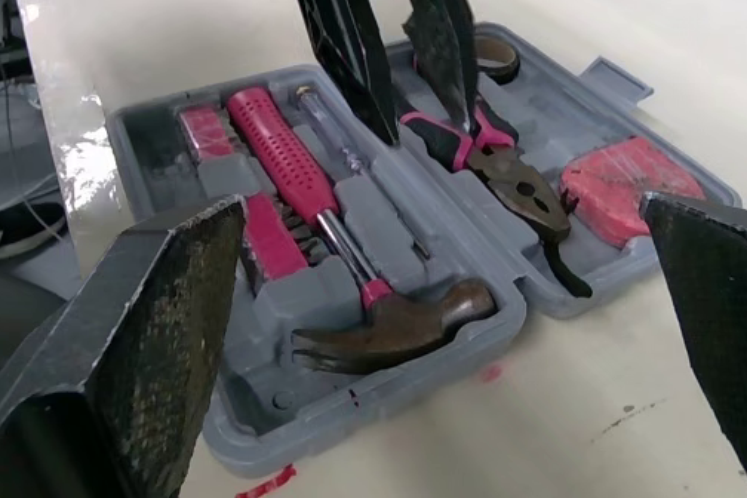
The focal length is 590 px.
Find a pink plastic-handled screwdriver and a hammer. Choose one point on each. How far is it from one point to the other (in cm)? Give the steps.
Pink plastic-handled screwdriver: pixel (301, 181), depth ≈ 26.3 cm
Hammer: pixel (403, 329), depth ≈ 20.8 cm
Difference in the image plane ≈ 6.9 cm
Depth difference = 26.3 - 20.8 = 5.5 cm
Straight-line distance = √(difference in the image plane² + depth difference²) = √(6.9² + 5.5²) = 8.8 cm
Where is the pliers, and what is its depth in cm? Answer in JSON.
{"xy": [488, 151], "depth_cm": 28.8}
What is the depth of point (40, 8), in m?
0.42
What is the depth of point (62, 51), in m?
0.38
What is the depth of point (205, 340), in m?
0.08
